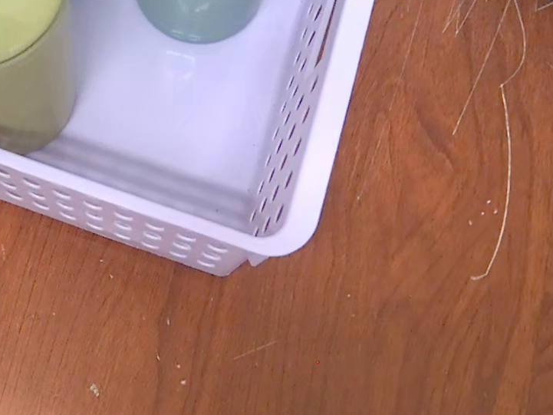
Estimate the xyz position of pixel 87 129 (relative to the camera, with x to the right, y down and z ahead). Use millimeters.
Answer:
(-106, -42, 282)

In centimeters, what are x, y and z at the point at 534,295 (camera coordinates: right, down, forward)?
(13.2, 4.8, 32.8)

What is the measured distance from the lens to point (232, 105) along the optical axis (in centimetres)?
31.1

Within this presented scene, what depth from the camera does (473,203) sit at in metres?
0.336

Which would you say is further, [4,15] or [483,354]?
[483,354]

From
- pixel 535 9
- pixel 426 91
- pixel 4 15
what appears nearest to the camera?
pixel 4 15

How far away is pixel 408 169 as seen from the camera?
1.090 feet

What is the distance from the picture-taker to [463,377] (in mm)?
301

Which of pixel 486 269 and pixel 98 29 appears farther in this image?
pixel 486 269

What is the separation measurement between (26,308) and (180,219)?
4.29 inches

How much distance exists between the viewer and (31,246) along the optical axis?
25.3 cm

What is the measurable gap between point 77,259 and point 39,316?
0.115 feet

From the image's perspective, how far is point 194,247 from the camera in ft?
0.772

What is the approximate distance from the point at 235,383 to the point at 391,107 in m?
0.177

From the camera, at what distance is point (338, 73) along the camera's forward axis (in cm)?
23.8

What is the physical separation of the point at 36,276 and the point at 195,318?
0.286ft

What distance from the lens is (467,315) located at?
31.3 cm

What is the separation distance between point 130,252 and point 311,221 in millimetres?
107

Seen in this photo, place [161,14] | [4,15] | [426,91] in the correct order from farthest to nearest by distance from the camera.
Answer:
[426,91] > [161,14] > [4,15]

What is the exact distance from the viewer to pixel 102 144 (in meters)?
0.282

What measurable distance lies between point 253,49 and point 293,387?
0.597ft

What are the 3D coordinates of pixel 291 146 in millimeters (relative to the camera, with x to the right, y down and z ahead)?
(3, -24, 251)

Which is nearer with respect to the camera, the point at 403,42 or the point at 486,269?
the point at 486,269
